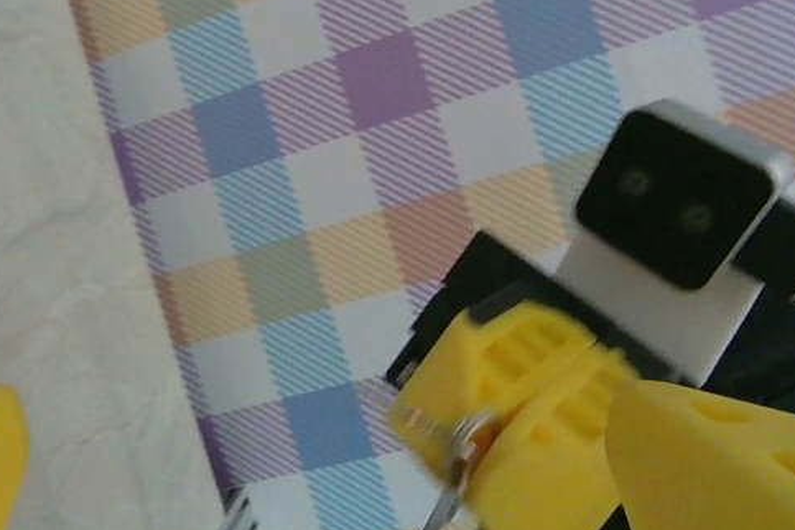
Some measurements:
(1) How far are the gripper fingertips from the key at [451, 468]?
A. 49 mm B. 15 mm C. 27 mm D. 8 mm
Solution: A
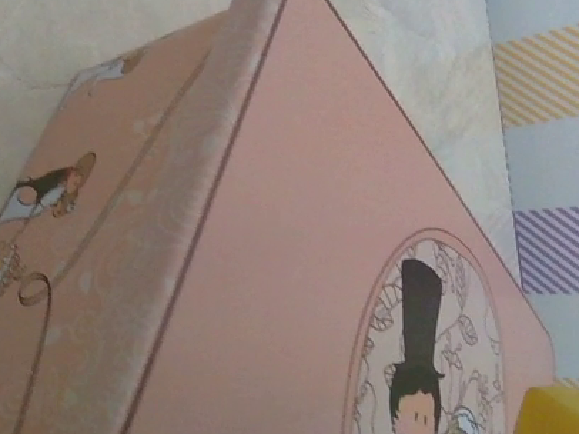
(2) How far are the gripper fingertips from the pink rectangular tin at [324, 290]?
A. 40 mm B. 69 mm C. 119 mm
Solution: A
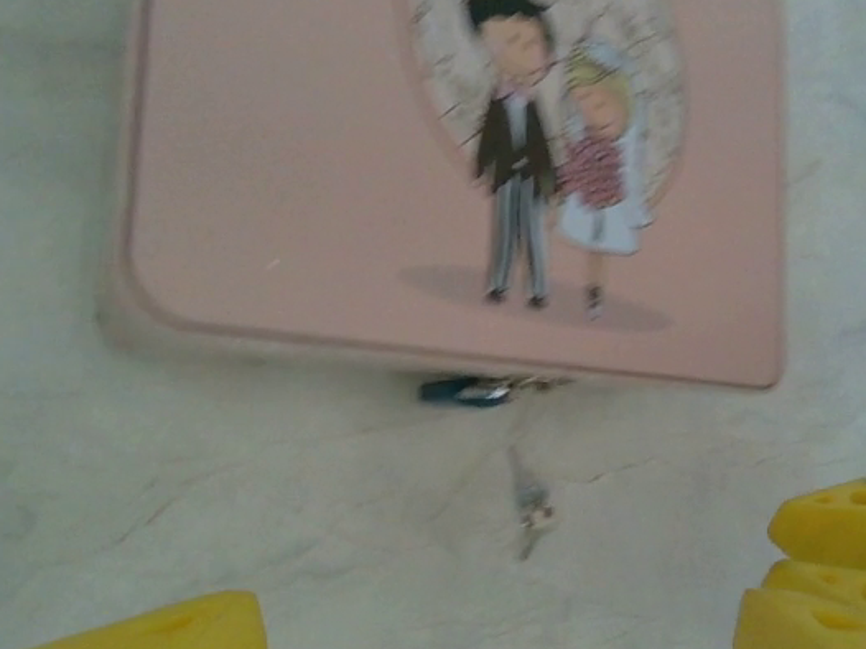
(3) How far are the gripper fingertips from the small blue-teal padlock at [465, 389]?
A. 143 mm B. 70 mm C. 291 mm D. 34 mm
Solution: A
